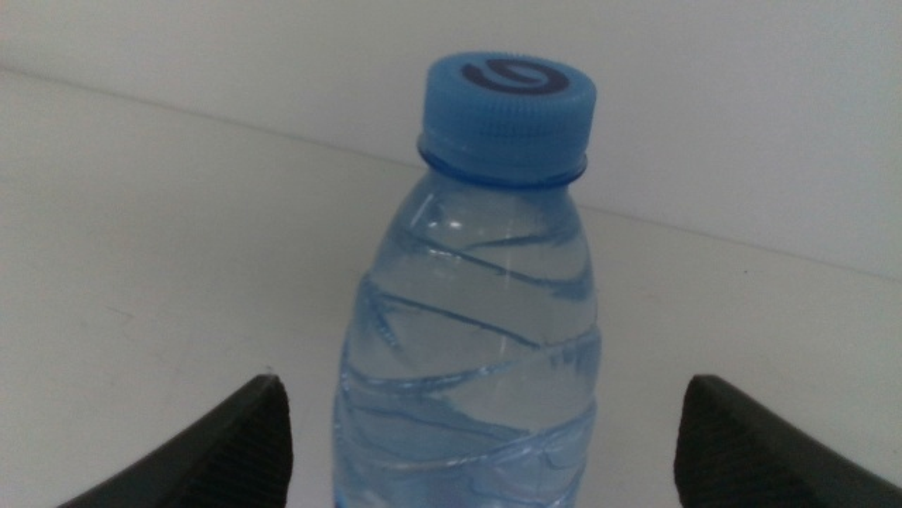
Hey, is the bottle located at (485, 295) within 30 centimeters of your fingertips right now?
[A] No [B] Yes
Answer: B
